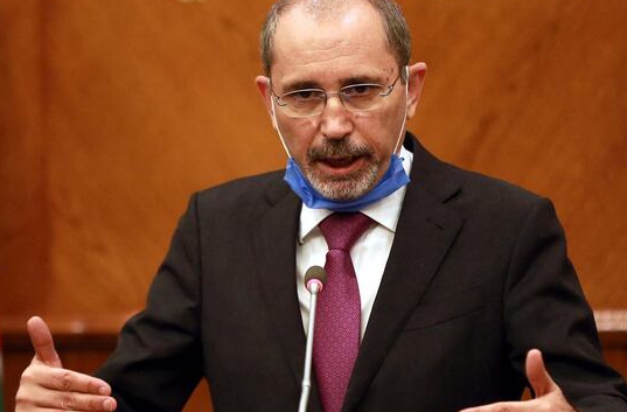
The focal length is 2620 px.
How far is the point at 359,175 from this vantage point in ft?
15.3

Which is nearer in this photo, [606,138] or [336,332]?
[336,332]

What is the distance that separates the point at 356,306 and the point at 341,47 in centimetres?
46

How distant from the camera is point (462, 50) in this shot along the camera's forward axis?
723cm

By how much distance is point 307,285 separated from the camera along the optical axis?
415 centimetres

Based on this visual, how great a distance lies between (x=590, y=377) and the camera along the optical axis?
174 inches

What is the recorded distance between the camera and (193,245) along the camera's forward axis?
504 cm

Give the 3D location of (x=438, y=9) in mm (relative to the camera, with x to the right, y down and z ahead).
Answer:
(345, -542, 7250)

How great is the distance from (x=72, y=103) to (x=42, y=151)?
16 cm

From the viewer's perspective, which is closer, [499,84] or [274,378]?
[274,378]

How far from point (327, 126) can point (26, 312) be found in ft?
9.16

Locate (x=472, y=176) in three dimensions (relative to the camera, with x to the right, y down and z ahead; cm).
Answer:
(30, -6, 497)

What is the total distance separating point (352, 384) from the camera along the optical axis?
4.45m

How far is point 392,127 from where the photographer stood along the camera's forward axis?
4706 millimetres

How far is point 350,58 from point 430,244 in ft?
1.22

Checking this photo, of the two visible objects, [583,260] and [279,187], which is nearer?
[279,187]

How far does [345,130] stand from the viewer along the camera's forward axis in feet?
15.1

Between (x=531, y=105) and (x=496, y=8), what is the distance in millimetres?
285

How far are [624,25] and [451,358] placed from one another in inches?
113

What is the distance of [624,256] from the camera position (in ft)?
23.7

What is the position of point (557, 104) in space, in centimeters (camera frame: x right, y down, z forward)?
(67, -28, 724)
